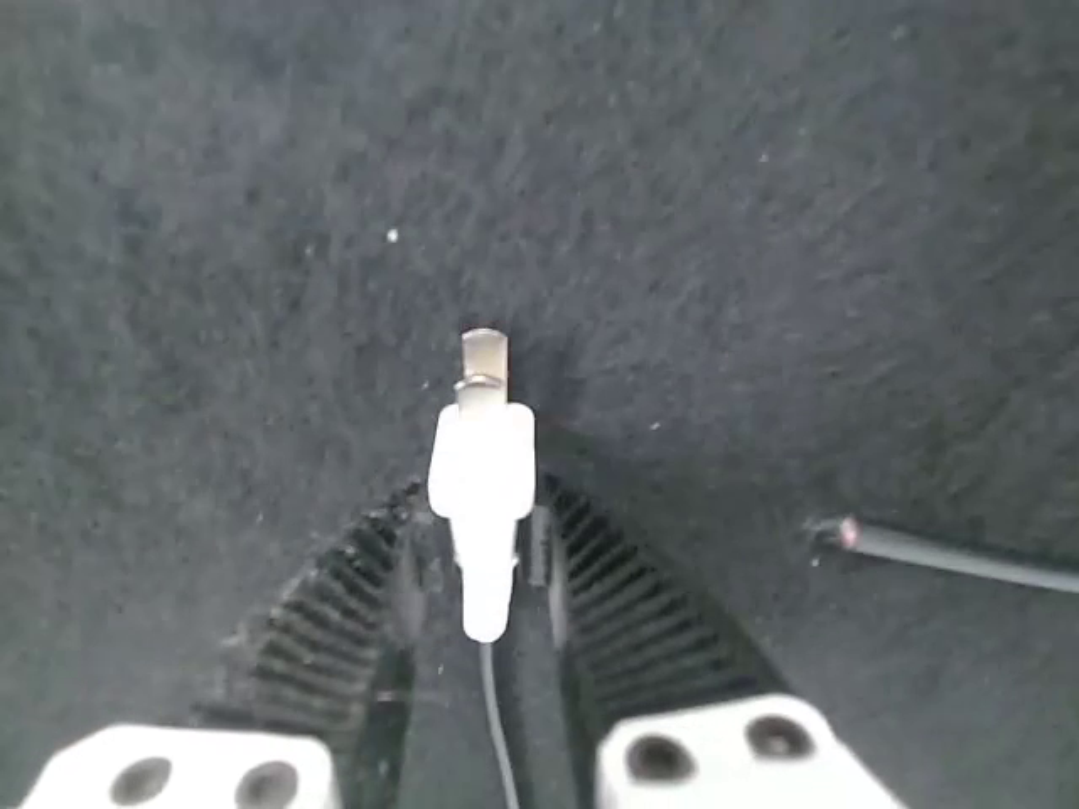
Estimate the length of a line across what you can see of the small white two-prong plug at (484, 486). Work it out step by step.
Actual size ≈ 1.6 cm
Endpoints: (429, 486), (535, 486)
Apparent size = 535 - 429 = 106 px
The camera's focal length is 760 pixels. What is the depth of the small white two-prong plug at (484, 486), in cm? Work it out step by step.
Distance = focal length · actual size / apparent size = 760 · 1.6 / 106 = 11.5 cm
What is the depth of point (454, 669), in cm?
13.9
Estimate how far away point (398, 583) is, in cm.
10.1
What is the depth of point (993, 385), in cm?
11.6
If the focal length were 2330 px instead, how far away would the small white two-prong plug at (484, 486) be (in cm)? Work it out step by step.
Distance = focal length · actual size / apparent size = 2330 · 1.6 / 106 = 35.2 cm
